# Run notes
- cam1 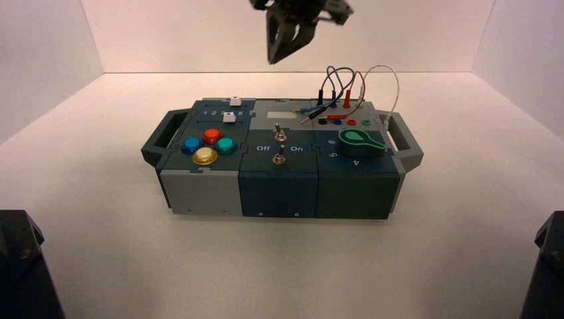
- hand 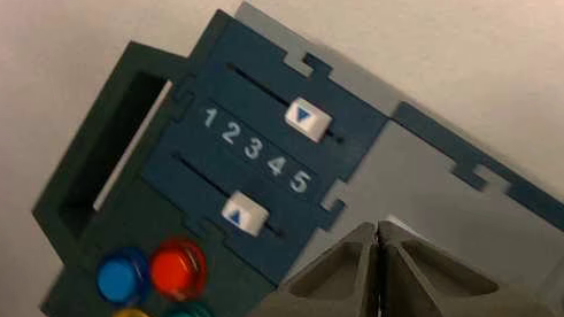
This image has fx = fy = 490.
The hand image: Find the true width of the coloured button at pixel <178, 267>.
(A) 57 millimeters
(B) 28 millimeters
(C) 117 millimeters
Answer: B
